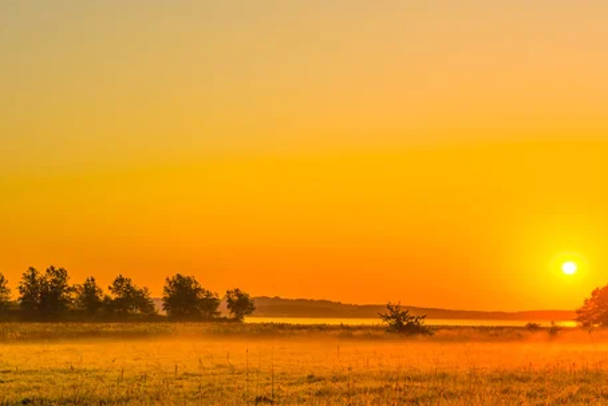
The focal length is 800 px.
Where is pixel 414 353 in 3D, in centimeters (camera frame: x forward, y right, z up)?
(3840, 536, -729)

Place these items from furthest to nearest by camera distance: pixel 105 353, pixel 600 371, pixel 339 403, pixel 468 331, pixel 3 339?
pixel 468 331, pixel 3 339, pixel 105 353, pixel 600 371, pixel 339 403

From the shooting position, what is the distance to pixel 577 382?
2475 cm

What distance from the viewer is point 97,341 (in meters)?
56.5

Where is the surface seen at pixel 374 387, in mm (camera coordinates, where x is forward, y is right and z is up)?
(23222, 2065, -5431)

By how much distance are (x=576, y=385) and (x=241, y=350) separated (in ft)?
75.3

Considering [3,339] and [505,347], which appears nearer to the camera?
[505,347]

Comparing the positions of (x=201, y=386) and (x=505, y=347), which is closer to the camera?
(x=201, y=386)

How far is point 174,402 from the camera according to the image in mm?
19649

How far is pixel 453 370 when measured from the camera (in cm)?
2827

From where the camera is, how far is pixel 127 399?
2038 cm

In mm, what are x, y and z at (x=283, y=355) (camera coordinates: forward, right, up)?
(38325, -1003, -7387)

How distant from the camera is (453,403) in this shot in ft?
61.2

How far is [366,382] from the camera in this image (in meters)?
24.4

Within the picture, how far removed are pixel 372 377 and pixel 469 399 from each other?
8959 millimetres

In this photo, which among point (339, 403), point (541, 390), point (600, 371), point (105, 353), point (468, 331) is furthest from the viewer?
point (468, 331)

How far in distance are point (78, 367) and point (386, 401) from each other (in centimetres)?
1570

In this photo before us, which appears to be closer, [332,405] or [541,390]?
[332,405]

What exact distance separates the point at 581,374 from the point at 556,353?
1389 cm

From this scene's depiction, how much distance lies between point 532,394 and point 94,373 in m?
14.9

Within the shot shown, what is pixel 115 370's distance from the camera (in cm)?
2855

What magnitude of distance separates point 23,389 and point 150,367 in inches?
302

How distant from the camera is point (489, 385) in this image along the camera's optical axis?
2332 centimetres
